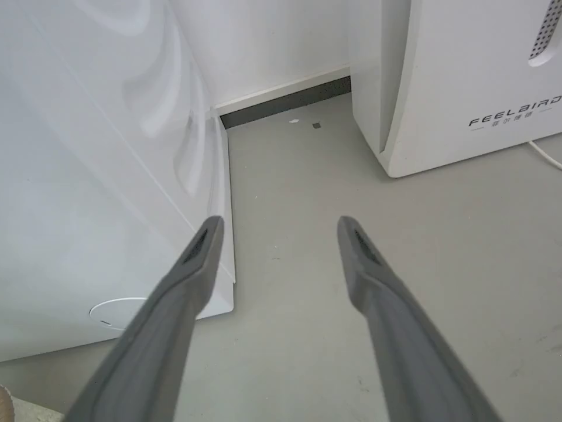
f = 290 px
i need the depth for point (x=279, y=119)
29.8 inches
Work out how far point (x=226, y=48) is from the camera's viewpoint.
24.7 inches
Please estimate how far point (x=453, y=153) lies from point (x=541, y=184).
5.5 inches
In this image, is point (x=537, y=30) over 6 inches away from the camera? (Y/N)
Y
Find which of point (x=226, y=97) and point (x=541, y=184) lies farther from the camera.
point (x=226, y=97)
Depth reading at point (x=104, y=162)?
8.2 inches
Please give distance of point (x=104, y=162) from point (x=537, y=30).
19.0 inches
